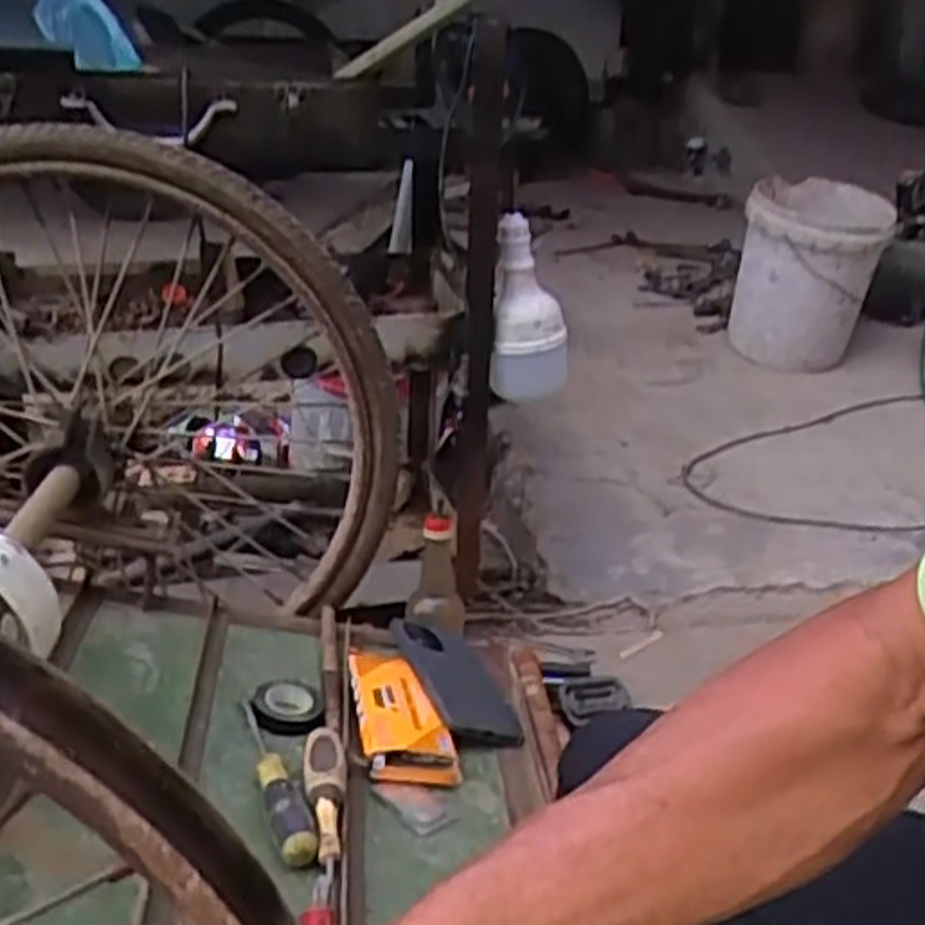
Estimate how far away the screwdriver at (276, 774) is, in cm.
78.2
